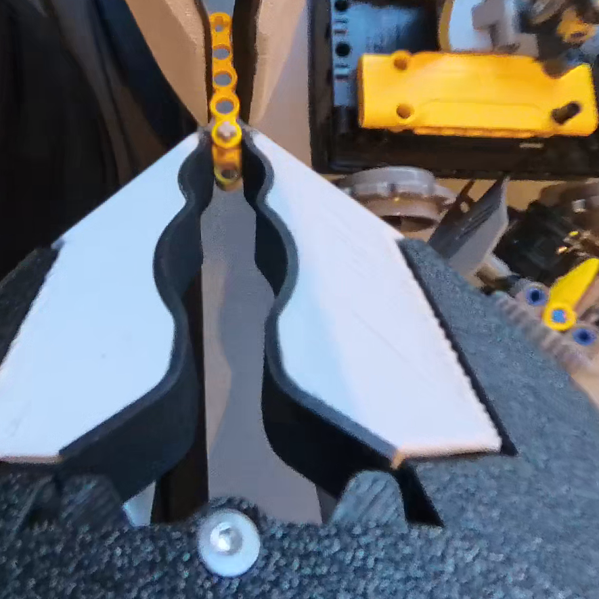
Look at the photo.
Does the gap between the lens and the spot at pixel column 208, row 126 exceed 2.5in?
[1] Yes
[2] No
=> [1] Yes
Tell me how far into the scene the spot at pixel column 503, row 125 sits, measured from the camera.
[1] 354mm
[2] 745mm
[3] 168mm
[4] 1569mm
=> [3] 168mm
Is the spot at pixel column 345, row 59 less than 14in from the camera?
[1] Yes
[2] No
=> [1] Yes
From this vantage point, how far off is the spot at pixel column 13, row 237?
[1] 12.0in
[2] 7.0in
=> [2] 7.0in
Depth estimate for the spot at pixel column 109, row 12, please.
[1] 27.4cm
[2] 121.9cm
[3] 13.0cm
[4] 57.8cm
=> [1] 27.4cm
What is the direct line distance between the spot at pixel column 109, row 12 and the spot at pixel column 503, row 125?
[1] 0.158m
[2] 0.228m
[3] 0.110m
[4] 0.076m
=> [2] 0.228m
